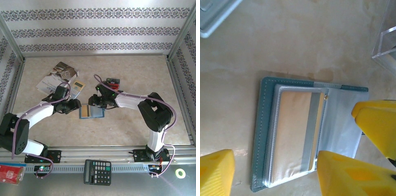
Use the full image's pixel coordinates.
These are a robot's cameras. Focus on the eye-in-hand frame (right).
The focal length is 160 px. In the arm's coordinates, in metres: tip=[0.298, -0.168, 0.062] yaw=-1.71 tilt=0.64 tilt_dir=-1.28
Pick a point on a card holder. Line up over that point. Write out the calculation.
Card holder: pixel (257, 139)
Going straight down, the gripper lands at: (242, 130)
Error right in the image: about 0.011 m
Error up in the image: about -0.009 m
Image right, in the arm's axes = (cos(yaw), sin(yaw)) = (cos(-1.71), sin(-1.71)) = (-0.139, -0.990)
Image up, in the arm's axes = (-sin(yaw), cos(yaw)) = (0.990, -0.139)
Move = error right * image right + error up * image up = 0.011 * (-0.139, -0.990) + (-0.009) * (0.990, -0.139) = (-0.010, -0.010) m
Target = tip + move = (0.298, -0.168) + (-0.010, -0.010) = (0.288, -0.178) m
Length of the move = sqrt((-0.010)^2 + (-0.010)^2) = 0.014 m
Already lined up (within 0.02 m)? 0.014 < 0.02, so yes
